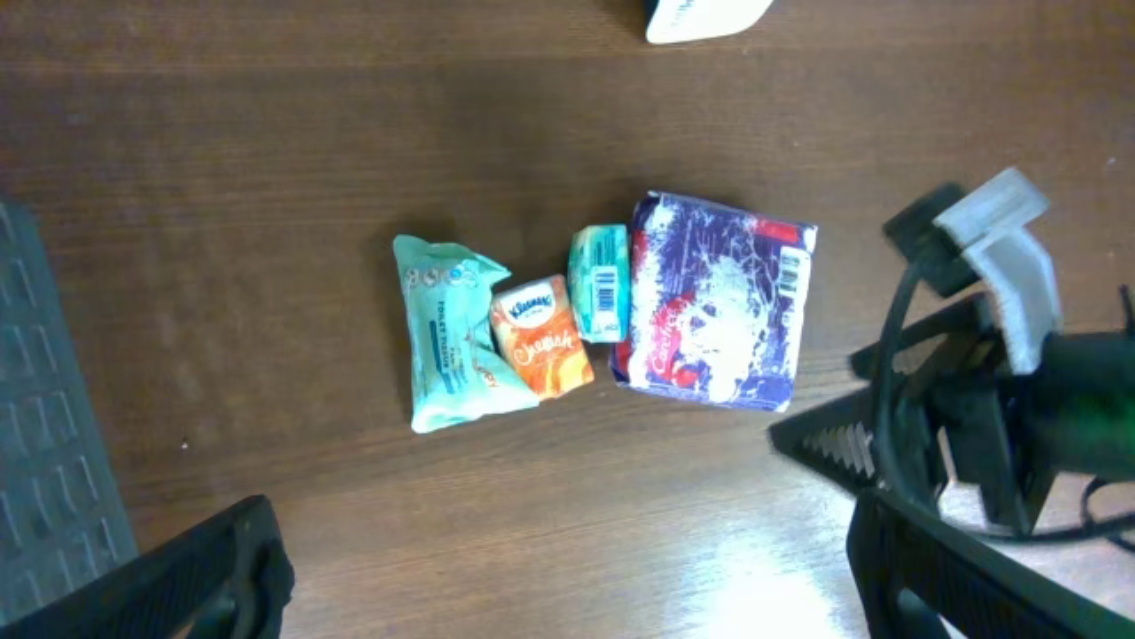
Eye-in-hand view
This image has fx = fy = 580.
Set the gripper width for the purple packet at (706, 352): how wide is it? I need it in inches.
It's about 4.6 inches across.
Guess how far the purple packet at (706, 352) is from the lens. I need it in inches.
Looks like 14.5 inches.
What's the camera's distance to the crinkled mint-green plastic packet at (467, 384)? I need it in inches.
14.0 inches or so.
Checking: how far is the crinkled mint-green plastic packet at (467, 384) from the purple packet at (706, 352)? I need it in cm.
Looks like 15.3 centimeters.
